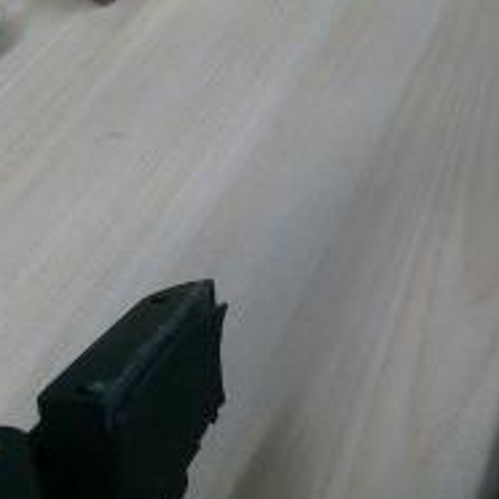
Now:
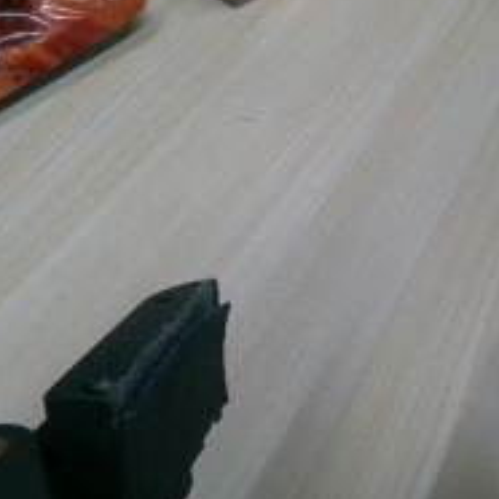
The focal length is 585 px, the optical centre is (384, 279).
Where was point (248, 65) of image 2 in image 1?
[118, 71]
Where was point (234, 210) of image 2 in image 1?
[101, 244]
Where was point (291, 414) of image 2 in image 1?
hidden
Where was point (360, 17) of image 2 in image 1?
[247, 2]
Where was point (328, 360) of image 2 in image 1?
hidden
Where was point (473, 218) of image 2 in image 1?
[374, 224]
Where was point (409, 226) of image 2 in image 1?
[300, 241]
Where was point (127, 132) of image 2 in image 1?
out of view
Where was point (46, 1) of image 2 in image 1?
out of view
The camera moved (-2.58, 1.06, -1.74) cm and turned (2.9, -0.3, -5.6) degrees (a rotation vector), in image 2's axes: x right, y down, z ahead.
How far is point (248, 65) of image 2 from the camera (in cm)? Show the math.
Same point in image 1: (118, 71)
Lens distortion: small
Corrected for the turn = (118, 71) rotated by (-2.9, 0.3, 5.6) degrees = (146, 80)
Shift in x = 146 - 248 = -102 px
Pixels from centre = 146 - 384 = -238 px
Depth = (focal length * move right - pixels from centre * move ahead) / shift = (585 * (-2.58) - (-238) * (-1.74)) / (-102) = (-1509.3 - 414.12) / (-102) = -1923.42 / (-102) = 18.9 cm
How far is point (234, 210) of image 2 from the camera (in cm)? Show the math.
Same point in image 1: (101, 244)
Lens distortion: small
Corrected for the turn = (101, 244) rotated by (-2.9, 0.3, 5.6) degrees = (109, 247)
Shift in x = 109 - 234 = -125 px
Pixels from centre = 109 - 384 = -275 px
Depth = (focal length * move right - pixels from centre * move ahead) / shift = (585 * (-2.58) - (-275) * (-1.74)) / (-125) = (-1509.3 - 478.5) / (-125) = -1987.8 / (-125) = 15.9 cm
